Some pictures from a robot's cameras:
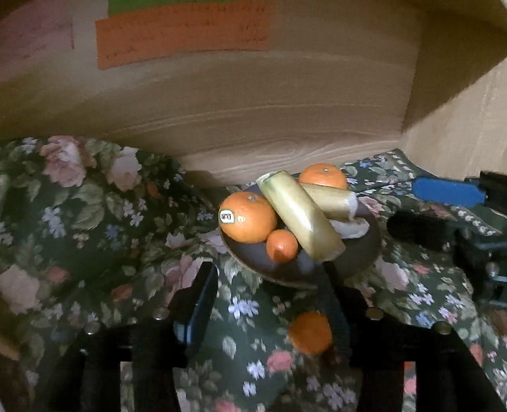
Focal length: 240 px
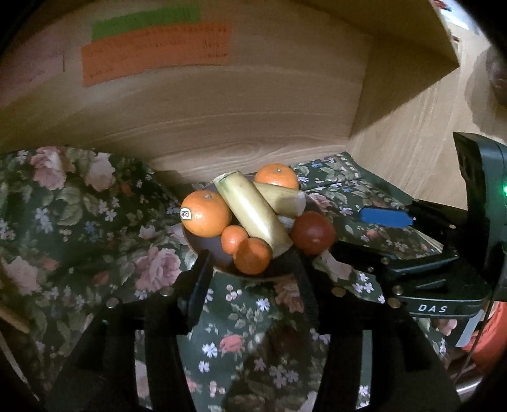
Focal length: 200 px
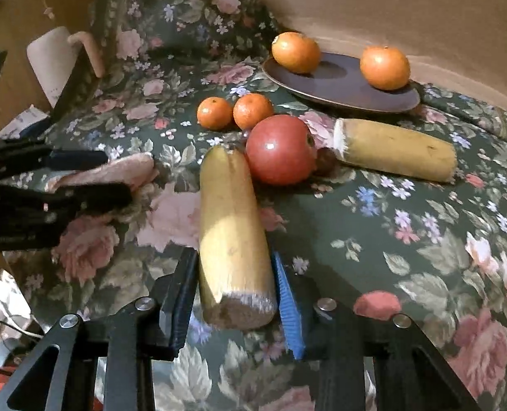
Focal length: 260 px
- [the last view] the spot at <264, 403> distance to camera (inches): 3.5
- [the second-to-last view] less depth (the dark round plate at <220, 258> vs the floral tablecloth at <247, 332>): floral tablecloth
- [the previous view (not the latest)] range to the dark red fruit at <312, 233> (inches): 7.8
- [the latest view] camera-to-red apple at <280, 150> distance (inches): 6.1
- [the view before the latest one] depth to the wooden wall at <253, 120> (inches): 11.9
